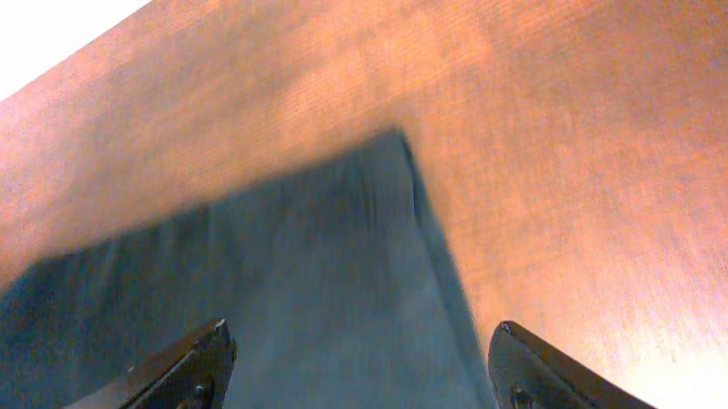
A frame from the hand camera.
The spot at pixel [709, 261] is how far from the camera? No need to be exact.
~5 inches

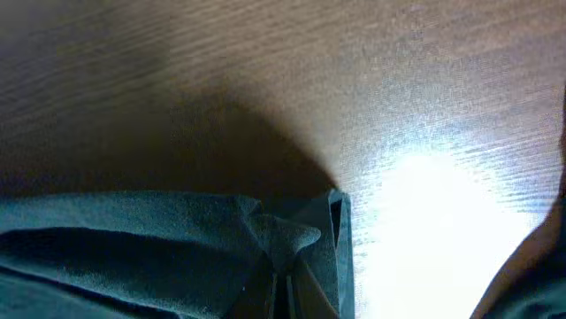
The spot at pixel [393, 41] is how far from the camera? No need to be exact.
~7 inches

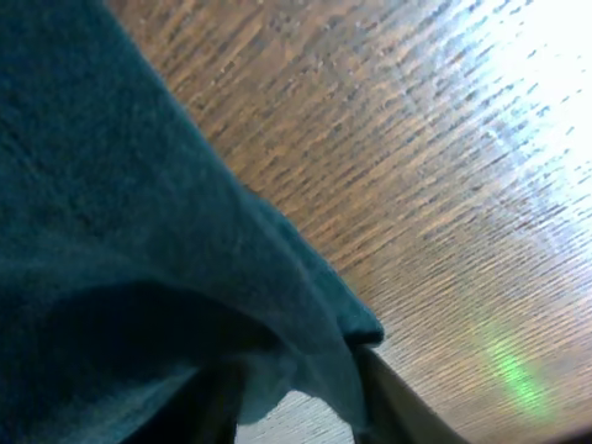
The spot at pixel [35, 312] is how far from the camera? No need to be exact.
~3 inches

